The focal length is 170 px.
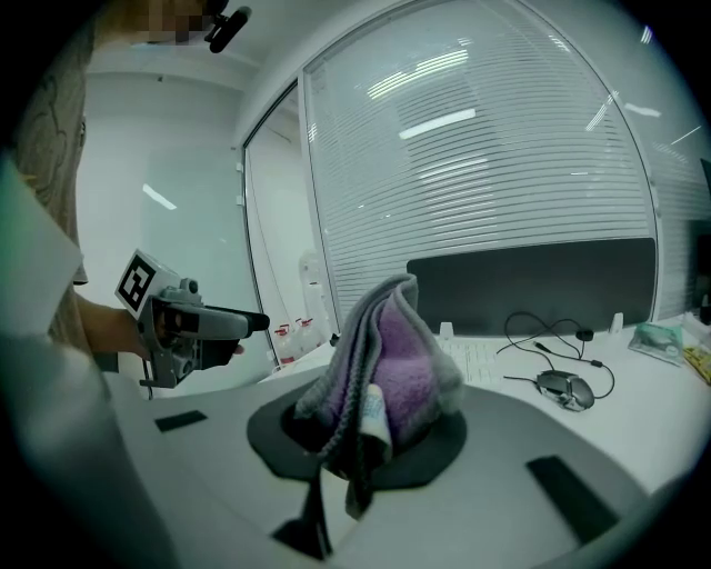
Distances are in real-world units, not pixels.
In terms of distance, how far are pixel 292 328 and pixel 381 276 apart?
4.968ft

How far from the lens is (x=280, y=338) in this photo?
154.7 cm

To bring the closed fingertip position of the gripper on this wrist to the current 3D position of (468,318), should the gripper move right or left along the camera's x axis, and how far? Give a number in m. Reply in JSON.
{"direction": "right", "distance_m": 0.319}

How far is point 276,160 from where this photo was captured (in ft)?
5.68

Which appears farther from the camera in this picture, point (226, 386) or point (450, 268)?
point (226, 386)

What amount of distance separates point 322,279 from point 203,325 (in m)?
0.66

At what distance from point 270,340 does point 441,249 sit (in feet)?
5.31

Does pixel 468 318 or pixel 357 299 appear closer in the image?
pixel 468 318

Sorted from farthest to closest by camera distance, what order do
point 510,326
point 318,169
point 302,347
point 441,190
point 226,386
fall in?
point 302,347 > point 226,386 > point 318,169 > point 441,190 > point 510,326

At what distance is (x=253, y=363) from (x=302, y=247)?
56.42 inches

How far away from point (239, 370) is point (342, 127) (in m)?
1.85

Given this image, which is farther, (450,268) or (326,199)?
(326,199)

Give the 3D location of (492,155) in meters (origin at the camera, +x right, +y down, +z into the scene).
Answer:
(0.381, -0.368, 0.331)

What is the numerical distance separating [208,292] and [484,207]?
169.2 cm

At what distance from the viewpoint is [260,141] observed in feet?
5.04

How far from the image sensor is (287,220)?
1.88 metres

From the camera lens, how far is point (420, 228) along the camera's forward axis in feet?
1.65

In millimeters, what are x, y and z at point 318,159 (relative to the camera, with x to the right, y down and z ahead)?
(-192, -589, 678)

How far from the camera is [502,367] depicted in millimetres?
276

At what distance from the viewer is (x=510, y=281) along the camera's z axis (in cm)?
34.6

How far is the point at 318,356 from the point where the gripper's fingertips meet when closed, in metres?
0.47

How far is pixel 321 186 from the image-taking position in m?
0.69

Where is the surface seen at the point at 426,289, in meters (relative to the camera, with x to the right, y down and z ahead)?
(0.202, 0.017, 0.485)

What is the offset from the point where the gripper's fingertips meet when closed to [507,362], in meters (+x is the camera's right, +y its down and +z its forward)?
(0.344, 0.127, 0.180)

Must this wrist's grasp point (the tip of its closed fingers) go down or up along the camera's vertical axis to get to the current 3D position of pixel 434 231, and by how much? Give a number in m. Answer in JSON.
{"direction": "up", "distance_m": 0.214}

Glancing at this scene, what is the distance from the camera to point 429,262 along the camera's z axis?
0.46 m

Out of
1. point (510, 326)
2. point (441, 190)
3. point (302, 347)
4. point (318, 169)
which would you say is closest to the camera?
point (510, 326)
